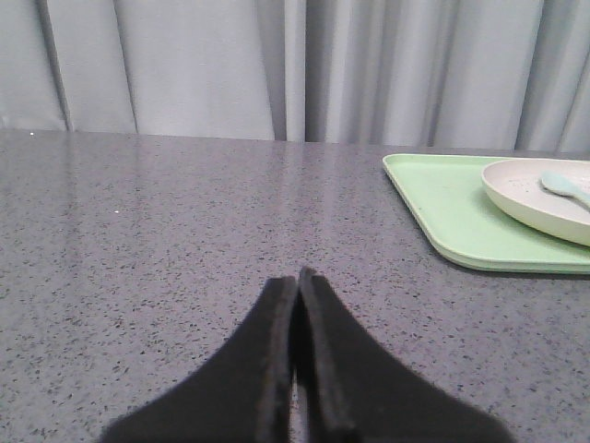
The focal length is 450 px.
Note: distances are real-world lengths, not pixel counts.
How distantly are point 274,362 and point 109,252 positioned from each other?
0.283 meters

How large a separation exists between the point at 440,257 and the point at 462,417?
29.2 cm

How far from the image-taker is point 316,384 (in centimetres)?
7.7

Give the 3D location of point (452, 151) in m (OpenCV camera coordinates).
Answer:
(0.219, -0.069, 0.636)

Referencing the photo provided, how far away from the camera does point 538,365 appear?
234mm

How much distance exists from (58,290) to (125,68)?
1.377 ft

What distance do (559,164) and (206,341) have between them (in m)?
0.432

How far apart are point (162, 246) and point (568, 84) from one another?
0.592 m

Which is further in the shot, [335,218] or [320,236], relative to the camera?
[335,218]

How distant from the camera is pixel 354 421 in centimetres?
5.8

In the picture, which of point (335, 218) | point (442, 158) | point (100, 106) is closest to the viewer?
point (335, 218)

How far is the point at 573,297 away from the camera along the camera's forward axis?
29.5cm

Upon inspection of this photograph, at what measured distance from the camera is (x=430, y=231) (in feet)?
1.142

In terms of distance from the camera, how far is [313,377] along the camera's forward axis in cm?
8.0

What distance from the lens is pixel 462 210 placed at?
1.383ft

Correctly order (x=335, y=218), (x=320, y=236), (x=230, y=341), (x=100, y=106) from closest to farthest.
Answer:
(x=230, y=341), (x=320, y=236), (x=335, y=218), (x=100, y=106)

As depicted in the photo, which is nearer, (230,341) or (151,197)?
(230,341)

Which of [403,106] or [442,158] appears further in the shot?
[403,106]

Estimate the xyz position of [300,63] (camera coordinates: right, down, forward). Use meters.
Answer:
(0.006, -0.186, 0.612)

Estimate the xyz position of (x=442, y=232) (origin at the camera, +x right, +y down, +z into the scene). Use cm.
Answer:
(12.2, 2.6, 37.6)

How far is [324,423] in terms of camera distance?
0.065 m

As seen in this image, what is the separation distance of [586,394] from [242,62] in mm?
528

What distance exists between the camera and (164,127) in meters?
0.648
